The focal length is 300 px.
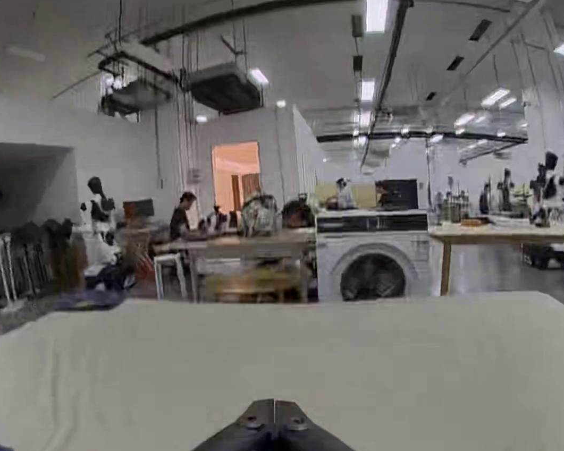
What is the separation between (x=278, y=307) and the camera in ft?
3.40

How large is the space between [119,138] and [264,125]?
3.11 metres

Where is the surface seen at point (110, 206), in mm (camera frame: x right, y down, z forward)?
(-2308, -322, 3673)

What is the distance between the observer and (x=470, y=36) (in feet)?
19.39

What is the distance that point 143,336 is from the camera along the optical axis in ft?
2.66

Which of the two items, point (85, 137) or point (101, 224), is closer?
point (101, 224)

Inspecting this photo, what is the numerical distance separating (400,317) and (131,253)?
15.060 ft

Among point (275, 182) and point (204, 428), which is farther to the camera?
point (275, 182)

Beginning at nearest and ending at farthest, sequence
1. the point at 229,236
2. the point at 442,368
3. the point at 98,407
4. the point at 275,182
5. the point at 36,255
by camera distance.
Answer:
the point at 98,407 → the point at 442,368 → the point at 229,236 → the point at 36,255 → the point at 275,182

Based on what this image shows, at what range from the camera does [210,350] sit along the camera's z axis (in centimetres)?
72.5

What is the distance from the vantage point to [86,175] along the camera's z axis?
465.5 cm

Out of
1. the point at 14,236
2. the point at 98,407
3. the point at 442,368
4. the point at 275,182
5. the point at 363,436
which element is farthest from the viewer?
the point at 275,182

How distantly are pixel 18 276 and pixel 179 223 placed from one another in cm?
284.0

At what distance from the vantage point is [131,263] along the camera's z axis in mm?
3799

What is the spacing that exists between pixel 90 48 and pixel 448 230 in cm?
745.3

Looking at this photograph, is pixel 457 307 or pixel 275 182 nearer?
pixel 457 307

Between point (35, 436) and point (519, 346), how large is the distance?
109.0 centimetres

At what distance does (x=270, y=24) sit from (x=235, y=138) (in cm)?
296.2

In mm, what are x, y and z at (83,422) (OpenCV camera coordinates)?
(-380, 359, 403)

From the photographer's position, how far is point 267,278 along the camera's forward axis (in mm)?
2028

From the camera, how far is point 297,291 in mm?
1902

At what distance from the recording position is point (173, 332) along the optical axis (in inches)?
33.40

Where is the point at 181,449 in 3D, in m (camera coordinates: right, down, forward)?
(-0.161, 0.349, 0.368)
